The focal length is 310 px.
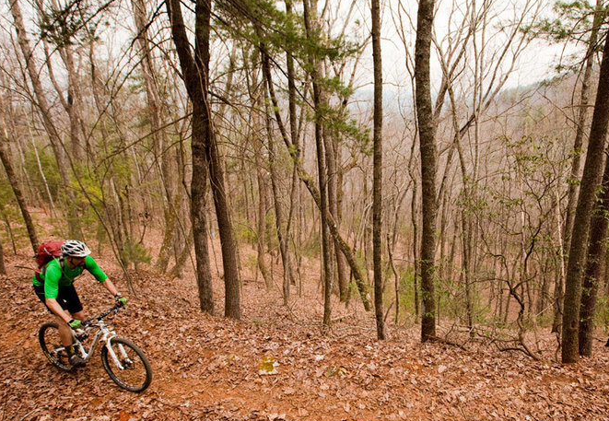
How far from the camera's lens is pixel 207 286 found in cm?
715

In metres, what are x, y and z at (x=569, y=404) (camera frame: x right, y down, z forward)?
(3.68, 2.72, 4.60)

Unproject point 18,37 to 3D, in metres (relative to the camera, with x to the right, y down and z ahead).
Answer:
(-9.31, -5.63, 9.54)

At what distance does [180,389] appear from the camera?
442cm

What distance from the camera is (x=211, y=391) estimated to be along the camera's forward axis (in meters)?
4.49

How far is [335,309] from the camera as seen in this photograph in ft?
41.6

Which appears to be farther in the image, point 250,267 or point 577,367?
point 250,267

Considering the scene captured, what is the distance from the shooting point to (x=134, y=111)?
47.4ft

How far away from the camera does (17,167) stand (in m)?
25.8

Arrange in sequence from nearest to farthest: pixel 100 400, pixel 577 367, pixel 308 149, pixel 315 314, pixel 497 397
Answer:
pixel 100 400 → pixel 497 397 → pixel 577 367 → pixel 315 314 → pixel 308 149

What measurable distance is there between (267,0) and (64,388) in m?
6.98

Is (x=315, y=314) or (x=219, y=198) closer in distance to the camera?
(x=219, y=198)

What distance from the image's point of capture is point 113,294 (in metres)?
4.15

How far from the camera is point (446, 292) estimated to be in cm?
721

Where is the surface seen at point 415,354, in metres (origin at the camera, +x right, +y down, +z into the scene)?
(2.04, 2.68, 5.92)

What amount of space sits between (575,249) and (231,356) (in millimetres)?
6150

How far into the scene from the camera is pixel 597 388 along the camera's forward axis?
5.04m

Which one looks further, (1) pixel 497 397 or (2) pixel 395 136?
(2) pixel 395 136

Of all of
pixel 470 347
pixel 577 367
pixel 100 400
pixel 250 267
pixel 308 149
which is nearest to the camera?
pixel 100 400

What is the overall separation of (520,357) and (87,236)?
1534cm

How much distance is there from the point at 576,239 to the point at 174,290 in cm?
1063

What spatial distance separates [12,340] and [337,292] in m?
12.5

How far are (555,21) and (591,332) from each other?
19.7 feet
